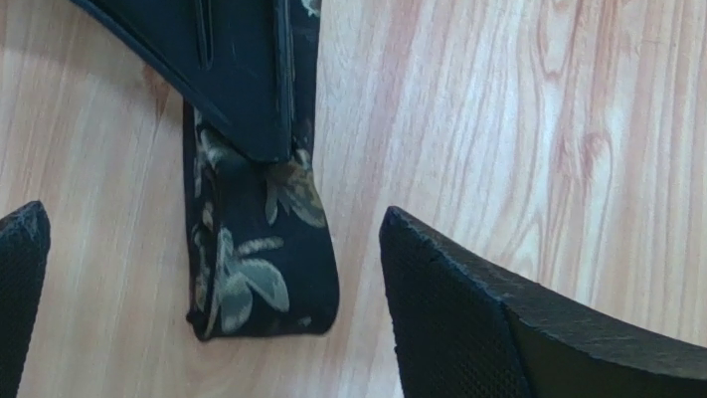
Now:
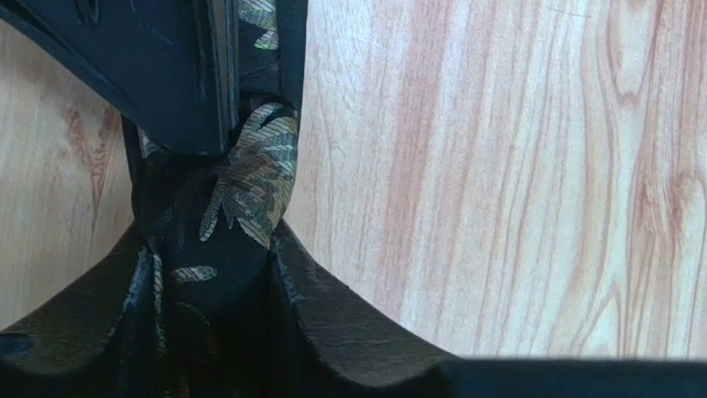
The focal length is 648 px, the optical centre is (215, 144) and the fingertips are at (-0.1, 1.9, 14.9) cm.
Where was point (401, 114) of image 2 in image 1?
[380, 74]
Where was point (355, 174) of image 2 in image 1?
[344, 114]
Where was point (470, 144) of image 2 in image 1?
[431, 99]
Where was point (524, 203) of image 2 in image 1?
[469, 146]
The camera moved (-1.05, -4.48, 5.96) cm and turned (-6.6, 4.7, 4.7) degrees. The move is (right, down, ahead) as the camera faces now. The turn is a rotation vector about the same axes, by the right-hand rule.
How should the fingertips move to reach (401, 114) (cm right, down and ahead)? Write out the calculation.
Match in image 1: (380, 74)
Lens distortion: small
Without the rotation = (380, 74) rotated by (6.6, -4.7, -4.7) degrees = (318, -12)
Disparity in y = -12 − 114 = -126 px
Pixels from centre = -12 − 144 = -156 px
Depth = (focal length × move down − pixels from centre × move ahead) / disparity = (648 × (-4.48) − (-156) × 5.96) / (-126) = (-2903.04 − (-929.76)) / (-126) = -1973.28 / (-126) = 15.7 cm
Right of the camera = (x − centre x) × depth / focal length = (401 − 215) × 15.7 / 648 = 4.5 cm
Down from the camera = (y − centre y) × depth / focal length = (114 − 144) × 15.7 / 648 = -0.7 cm
From the fingertips = (right, down, depth) − fingertips = (4.5, -0.7, 15.7) − (-0.1, 1.9, 14.9) = (4.6, -2.6, 0.8) cm
Between the fingers? no
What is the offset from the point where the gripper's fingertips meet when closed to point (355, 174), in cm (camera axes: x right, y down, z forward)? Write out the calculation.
Match in image 1: (344, 114)
Lens distortion: small
Without the rotation = (344, 114) rotated by (6.6, -4.7, -4.7) degrees = (285, 31)
Disparity in y = 31 − 174 = -143 px
Pixels from centre = 31 − 144 = -113 px
Depth = (focal length × move down − pixels from centre × move ahead) / disparity = (648 × (-4.48) − (-113) × 5.96) / (-143) = (-2903.04 − (-673.48)) / (-143) = -2229.56 / (-143) = 15.6 cm
Right of the camera = (x − centre x) × depth / focal length = (355 − 215) × 15.6 / 648 = 3.4 cm
Down from the camera = (y − centre y) × depth / focal length = (174 − 144) × 15.6 / 648 = 0.7 cm
From the fingertips = (right, down, depth) − fingertips = (3.4, 0.7, 15.6) − (-0.1, 1.9, 14.9) = (3.5, -1.2, 0.7) cm
Between the fingers? maybe
